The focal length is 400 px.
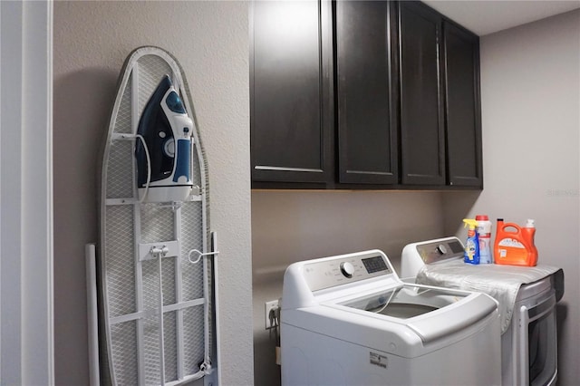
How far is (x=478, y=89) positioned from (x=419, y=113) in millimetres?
781

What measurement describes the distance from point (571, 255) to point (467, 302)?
1.28m

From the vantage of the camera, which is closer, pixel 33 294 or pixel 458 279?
pixel 33 294

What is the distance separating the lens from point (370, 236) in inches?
89.9

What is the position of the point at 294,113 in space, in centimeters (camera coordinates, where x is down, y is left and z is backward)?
(-29, -2, -146)

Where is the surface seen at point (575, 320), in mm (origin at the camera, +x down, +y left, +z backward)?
(699, -1566, -2213)

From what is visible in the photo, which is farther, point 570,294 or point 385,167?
point 570,294

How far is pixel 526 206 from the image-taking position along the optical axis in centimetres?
241

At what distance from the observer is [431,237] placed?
2.72 m

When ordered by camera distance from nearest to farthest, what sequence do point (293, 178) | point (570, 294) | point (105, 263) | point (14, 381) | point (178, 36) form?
point (14, 381)
point (105, 263)
point (178, 36)
point (293, 178)
point (570, 294)

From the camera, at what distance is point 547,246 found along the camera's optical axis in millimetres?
2322

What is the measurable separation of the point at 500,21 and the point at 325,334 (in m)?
2.08

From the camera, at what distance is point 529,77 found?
2375mm

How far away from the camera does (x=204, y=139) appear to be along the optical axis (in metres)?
1.12

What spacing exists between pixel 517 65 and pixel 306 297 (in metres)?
1.99

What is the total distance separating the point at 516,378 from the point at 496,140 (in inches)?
56.4

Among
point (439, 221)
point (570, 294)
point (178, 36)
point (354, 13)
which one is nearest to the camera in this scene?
point (178, 36)

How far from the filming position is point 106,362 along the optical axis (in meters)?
0.90

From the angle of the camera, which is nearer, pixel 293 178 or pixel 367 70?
pixel 293 178

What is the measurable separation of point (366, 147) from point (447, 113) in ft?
2.56

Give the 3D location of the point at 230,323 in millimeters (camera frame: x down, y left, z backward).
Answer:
(376, 171, -1158)

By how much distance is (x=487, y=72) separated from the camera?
8.34 feet

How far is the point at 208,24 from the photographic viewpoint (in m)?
1.15
